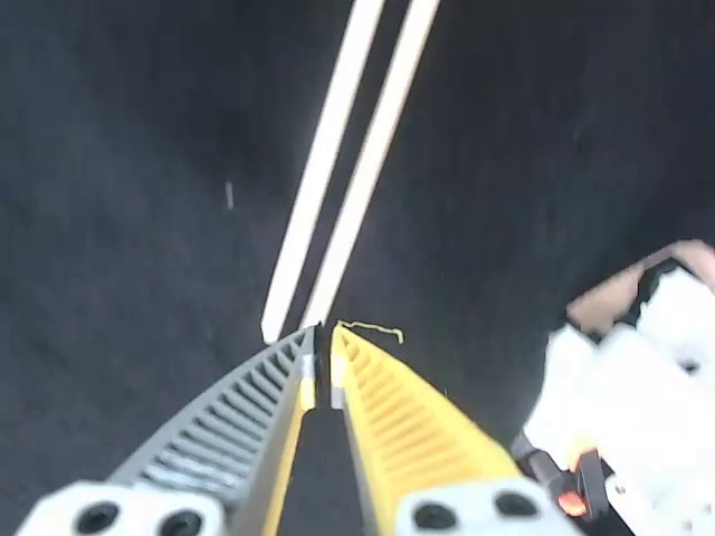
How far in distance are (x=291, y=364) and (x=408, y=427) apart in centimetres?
3.0

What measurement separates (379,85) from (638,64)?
3.40 inches

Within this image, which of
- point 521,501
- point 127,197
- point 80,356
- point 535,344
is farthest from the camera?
point 535,344

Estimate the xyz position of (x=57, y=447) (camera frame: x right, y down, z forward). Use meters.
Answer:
(-0.095, 0.061, 0.168)

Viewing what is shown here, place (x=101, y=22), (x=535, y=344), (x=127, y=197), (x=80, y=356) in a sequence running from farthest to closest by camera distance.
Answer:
(x=535, y=344) > (x=80, y=356) > (x=127, y=197) > (x=101, y=22)

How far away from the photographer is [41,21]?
0.106 meters

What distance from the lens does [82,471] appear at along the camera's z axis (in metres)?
0.177

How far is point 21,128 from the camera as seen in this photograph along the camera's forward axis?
0.379 ft

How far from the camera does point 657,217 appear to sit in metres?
0.200

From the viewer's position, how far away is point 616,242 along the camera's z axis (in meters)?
0.200

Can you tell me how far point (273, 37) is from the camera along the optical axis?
12.1 centimetres

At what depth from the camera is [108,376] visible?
0.160 m

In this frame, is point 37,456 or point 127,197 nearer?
point 127,197

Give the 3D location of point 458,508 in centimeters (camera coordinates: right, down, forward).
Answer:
(1.6, 3.5, 7.2)

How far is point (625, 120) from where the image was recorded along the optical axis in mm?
169

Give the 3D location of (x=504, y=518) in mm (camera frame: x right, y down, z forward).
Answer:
(22, 36, 72)

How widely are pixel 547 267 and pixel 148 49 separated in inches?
6.08

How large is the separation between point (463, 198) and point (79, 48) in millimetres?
113

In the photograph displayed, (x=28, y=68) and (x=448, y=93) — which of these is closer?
(x=28, y=68)

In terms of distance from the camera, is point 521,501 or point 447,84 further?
point 447,84

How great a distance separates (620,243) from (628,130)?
49 mm

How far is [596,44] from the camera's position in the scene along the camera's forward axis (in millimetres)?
150

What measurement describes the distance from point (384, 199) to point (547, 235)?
69 mm
